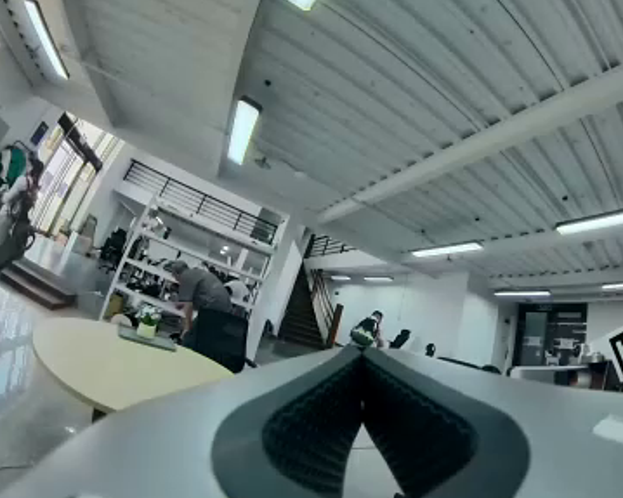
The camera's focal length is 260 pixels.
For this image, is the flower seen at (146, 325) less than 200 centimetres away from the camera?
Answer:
yes
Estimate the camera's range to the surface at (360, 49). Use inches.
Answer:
55.9 inches
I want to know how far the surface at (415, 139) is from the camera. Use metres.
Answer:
2.065 metres
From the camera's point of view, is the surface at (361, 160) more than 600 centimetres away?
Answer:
no
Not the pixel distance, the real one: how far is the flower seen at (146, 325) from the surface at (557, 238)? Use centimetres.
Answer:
413.6 centimetres
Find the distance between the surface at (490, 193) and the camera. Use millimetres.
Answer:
2353 millimetres
